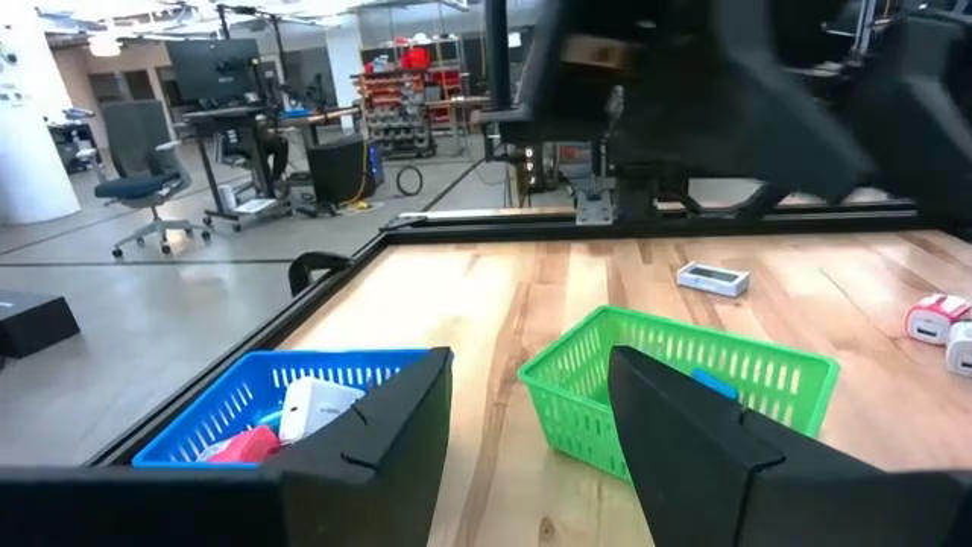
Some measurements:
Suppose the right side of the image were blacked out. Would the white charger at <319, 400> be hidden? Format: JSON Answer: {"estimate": "no"}
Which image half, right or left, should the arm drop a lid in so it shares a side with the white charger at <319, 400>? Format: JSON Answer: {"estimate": "left"}
